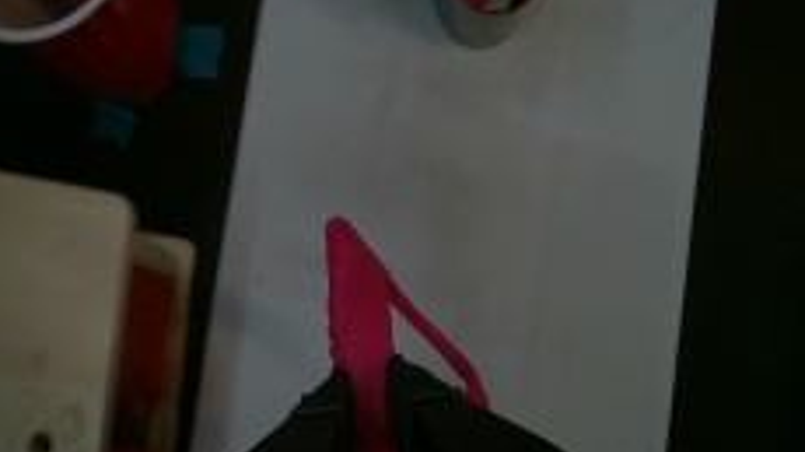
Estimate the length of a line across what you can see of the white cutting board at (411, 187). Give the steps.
True size: about 26.8 cm
Edge pixels: (238, 161), (688, 229)
Size in pixels = sqrt((688 - 238)^2 + (229 - 161)^2) = 455 px
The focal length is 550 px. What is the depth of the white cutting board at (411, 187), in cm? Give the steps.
Distance = focal length * true size / size in pixels = 550 * 26.8 / 455 = 32.4 cm
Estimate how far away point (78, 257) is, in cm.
21.1
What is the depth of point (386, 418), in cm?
13.6
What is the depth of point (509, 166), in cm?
31.7
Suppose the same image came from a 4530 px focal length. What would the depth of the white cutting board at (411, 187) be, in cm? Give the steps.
Distance = focal length * true size / size in pixels = 4530 * 26.8 / 455 = 266.8 cm
